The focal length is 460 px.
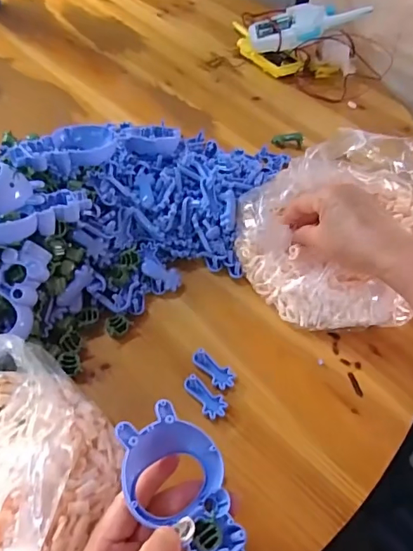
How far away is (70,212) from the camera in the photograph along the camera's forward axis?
37.0cm

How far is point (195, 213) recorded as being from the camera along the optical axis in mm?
438

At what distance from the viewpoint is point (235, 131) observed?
59.8cm

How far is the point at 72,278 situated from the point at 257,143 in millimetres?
315

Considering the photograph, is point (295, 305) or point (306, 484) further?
point (295, 305)

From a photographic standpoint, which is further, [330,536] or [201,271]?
[201,271]

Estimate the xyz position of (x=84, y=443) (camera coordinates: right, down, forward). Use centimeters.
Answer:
(-8.3, 11.4, 30.9)

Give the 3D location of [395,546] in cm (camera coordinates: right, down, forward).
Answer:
(37.3, 53.5, 88.1)

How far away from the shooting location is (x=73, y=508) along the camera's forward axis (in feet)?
0.940

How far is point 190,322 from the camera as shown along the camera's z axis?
405 mm

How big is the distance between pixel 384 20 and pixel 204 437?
2.241 feet

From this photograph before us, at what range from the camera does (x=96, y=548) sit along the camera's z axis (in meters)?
0.259

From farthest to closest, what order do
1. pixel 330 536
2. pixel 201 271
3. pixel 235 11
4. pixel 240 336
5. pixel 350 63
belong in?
pixel 235 11 > pixel 350 63 > pixel 201 271 > pixel 240 336 > pixel 330 536

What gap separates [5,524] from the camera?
272 millimetres

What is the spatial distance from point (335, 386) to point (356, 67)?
0.523 m

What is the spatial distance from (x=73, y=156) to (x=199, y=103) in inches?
10.71

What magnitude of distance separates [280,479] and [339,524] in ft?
0.159

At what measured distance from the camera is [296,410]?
0.361 metres

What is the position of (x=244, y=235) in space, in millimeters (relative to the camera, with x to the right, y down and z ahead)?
(36, -37, 427)

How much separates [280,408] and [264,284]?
4.47 inches

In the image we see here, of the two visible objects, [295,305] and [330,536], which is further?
[295,305]

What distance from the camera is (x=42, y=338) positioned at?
36.8cm

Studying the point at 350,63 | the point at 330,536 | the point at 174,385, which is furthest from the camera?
the point at 350,63
